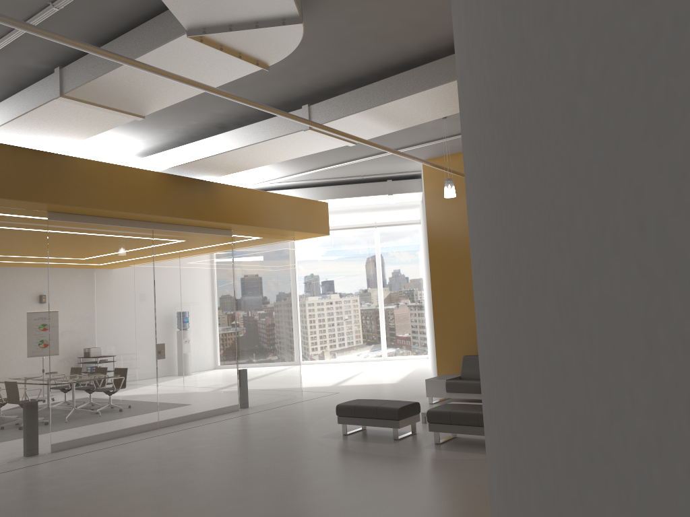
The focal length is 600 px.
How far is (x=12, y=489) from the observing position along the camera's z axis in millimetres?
6266

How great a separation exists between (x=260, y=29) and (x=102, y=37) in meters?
1.87

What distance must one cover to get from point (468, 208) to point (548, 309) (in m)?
1.89

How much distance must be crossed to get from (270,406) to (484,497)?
649 cm

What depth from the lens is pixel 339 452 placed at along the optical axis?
7061 mm

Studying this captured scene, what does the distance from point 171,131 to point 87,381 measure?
384cm

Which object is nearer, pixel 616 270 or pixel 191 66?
pixel 616 270

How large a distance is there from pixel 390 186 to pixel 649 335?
39.6 ft

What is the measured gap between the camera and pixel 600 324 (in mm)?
1108

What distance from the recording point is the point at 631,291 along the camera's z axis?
0.94m

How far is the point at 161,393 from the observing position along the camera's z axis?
949 cm

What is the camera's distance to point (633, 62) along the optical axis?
0.87m

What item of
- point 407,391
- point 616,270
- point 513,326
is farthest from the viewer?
point 407,391

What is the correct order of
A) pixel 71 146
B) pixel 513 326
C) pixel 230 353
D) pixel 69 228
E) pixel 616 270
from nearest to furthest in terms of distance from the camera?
pixel 616 270, pixel 513 326, pixel 69 228, pixel 71 146, pixel 230 353

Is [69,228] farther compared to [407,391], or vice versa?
[407,391]

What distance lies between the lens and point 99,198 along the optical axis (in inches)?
331

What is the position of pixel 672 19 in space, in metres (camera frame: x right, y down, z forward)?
(0.40, -0.29, 0.73)

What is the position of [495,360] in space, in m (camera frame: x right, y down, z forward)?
(0.67, 0.45, 2.64)

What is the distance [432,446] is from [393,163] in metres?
6.22

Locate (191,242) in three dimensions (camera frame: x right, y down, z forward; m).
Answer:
(-2.64, -0.27, 10.28)

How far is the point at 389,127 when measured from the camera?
785cm

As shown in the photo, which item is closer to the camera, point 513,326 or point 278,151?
point 513,326

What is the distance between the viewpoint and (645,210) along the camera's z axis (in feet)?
2.82
